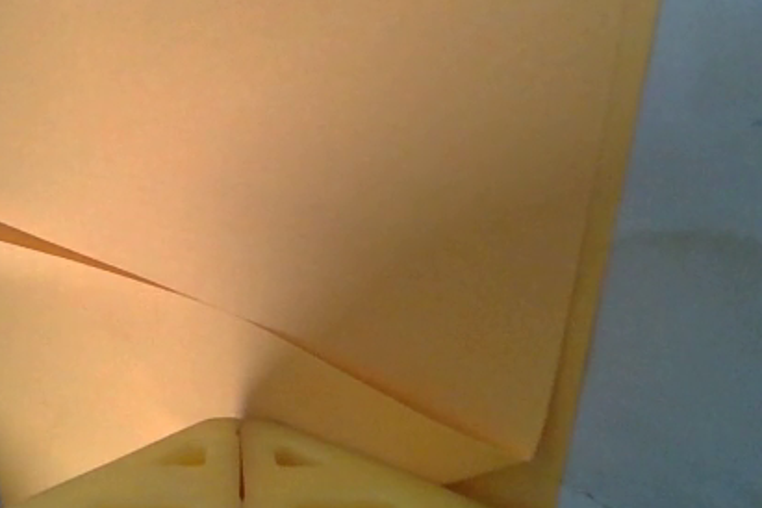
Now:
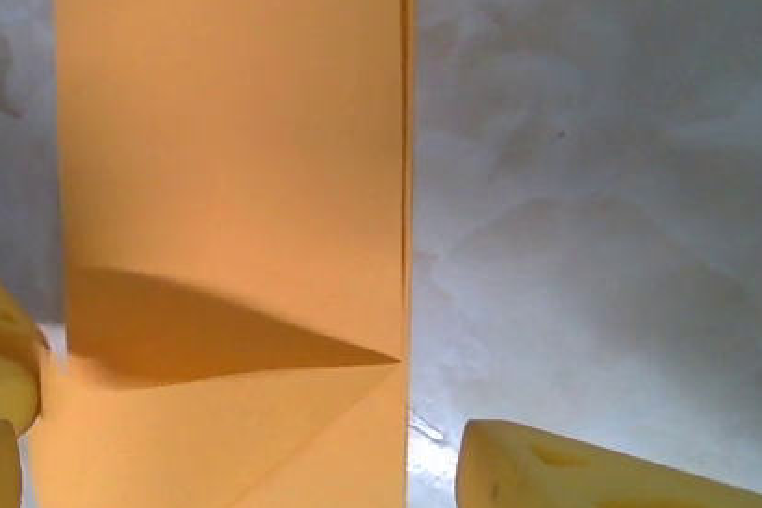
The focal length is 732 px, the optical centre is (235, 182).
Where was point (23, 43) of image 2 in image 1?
out of view
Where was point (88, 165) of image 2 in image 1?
out of view
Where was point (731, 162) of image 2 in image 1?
out of view
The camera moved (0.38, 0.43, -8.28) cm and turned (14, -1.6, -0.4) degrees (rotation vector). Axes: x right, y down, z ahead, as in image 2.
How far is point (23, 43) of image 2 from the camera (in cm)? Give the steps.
Same point in image 1: out of view, so can't triangulate
Depth by eye ≈ 21.2 cm
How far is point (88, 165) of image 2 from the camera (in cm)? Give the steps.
Same point in image 1: out of view, so can't triangulate
Depth by eye ≈ 19.5 cm
